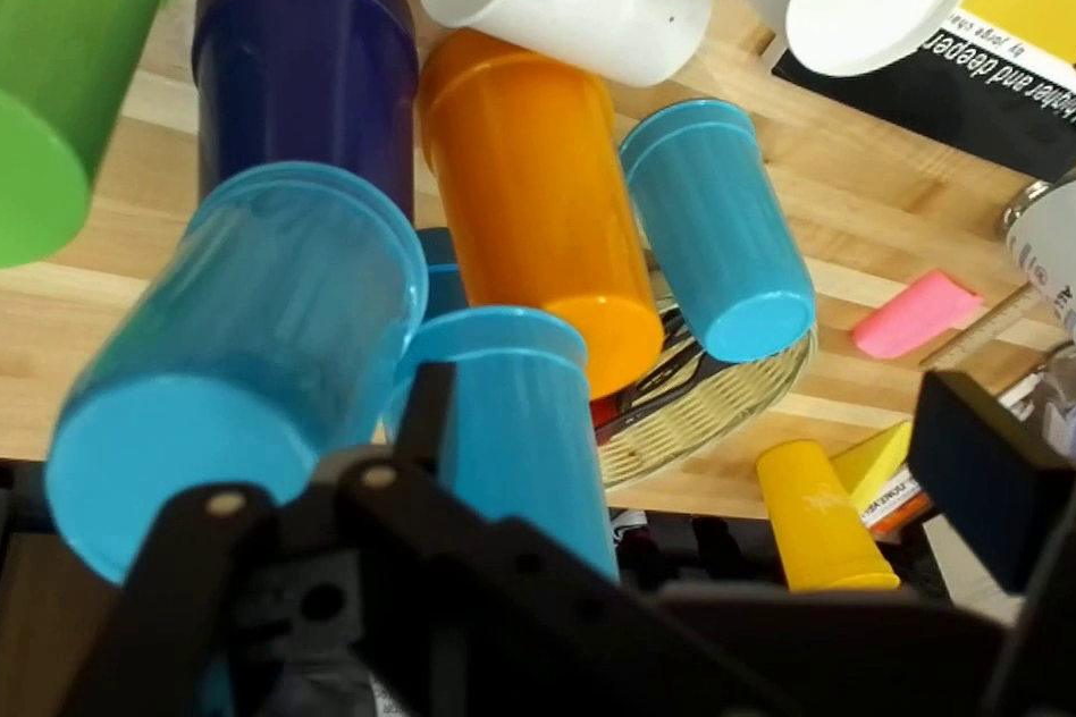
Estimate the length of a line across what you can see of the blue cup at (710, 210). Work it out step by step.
Physical size ≈ 13.2 cm
Edge pixels: (671, 105), (765, 356)
Size in pixels = √((765 - 671)² + (356 - 105)²) = 268 px
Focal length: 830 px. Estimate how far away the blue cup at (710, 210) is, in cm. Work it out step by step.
Distance from the camera = focal length × physical size / size in pixels = 830 × 13.2 / 268 = 40.9 cm
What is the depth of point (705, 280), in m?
0.369
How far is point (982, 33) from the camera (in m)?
0.399
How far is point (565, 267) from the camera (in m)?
0.288
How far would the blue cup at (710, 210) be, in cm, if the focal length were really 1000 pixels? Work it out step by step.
Distance from the camera = focal length × physical size / size in pixels = 1000 × 13.2 / 268 = 49.3 cm
